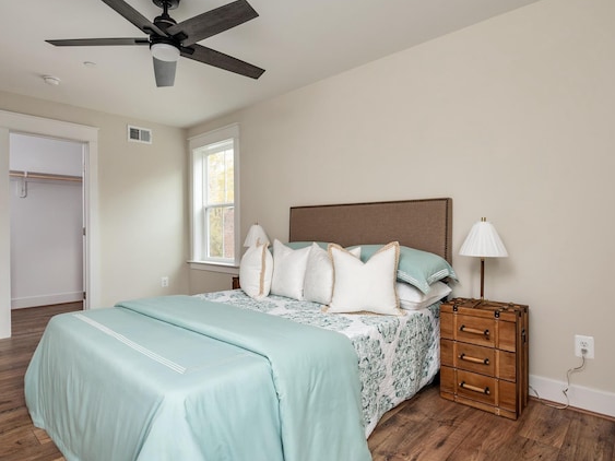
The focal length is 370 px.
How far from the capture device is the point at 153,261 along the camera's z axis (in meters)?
4.79

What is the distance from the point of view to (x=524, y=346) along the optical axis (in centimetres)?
226

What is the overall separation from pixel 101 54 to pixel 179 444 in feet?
9.74

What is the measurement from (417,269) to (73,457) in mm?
2034

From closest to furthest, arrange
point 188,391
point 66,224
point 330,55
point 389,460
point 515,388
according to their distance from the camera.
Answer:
1. point 188,391
2. point 389,460
3. point 515,388
4. point 330,55
5. point 66,224

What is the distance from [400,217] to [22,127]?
391 cm

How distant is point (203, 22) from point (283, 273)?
5.58 feet

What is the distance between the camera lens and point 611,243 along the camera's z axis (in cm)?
210

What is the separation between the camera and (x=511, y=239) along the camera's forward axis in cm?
242

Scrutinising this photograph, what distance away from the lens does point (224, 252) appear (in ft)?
15.7

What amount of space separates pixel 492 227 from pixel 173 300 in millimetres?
2113

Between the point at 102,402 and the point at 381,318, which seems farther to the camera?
the point at 381,318

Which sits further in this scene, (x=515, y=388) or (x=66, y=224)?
(x=66, y=224)

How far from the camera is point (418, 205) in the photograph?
2.79 m

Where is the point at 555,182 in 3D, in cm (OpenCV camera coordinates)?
(150, -29, 226)

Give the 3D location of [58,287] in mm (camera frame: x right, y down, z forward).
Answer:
(-3781, 872, 5432)

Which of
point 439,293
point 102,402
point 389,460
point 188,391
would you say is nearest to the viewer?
point 188,391

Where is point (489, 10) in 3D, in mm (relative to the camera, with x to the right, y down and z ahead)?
(1164, -1407, 2395)

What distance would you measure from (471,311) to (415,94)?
1670mm

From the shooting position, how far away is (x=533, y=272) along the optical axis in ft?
7.71

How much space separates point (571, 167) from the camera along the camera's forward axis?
7.26 ft

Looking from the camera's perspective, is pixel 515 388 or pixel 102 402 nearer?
pixel 102 402

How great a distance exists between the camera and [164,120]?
4.71 meters
